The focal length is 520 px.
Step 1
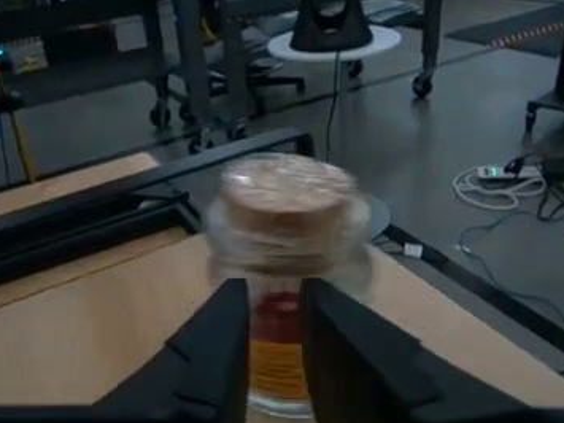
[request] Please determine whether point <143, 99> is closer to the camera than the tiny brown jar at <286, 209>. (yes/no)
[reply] no
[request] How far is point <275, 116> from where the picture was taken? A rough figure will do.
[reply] I'd say 2.8 metres.
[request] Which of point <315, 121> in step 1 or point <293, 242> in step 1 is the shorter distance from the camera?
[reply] Point <293, 242> in step 1 is in front.
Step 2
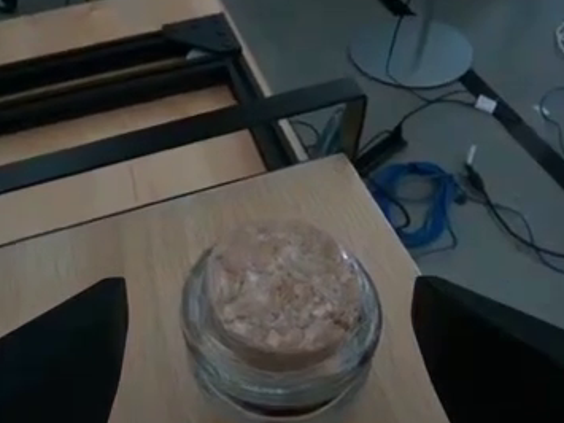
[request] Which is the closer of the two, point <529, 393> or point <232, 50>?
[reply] Pretty sure it's point <529, 393>.
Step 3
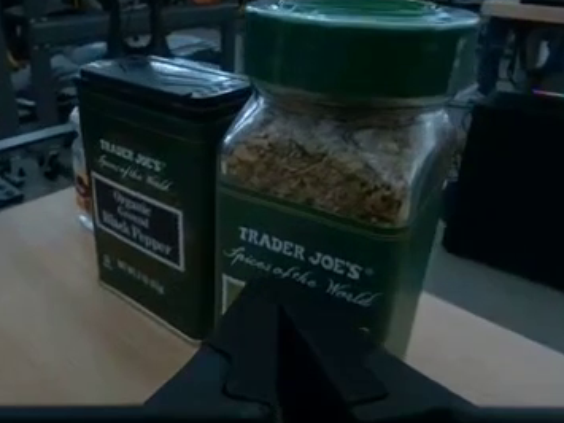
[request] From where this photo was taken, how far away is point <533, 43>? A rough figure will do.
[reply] It's roughly 2.1 metres from the lens.
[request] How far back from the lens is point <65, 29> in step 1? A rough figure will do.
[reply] Maybe 2.4 metres.
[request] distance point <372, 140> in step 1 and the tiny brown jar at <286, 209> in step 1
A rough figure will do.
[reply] Estimated: 2.4 metres.
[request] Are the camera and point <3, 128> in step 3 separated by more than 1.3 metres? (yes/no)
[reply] yes
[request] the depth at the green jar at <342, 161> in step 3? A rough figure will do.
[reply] It's 0.1 metres away.
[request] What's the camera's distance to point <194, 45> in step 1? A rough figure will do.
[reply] It's about 2.3 metres away.
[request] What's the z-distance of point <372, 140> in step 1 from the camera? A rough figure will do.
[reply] I'd say 2.5 metres.
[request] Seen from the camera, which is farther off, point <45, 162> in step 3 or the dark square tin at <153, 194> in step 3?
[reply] Point <45, 162> in step 3, it's more distant.
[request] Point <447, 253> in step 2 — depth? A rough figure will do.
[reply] Somewhere near 1.3 metres.
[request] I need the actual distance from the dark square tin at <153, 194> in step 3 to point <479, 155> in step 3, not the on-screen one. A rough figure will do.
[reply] roughly 1.8 metres
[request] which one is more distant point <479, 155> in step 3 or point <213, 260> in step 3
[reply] Looks like point <479, 155> in step 3.
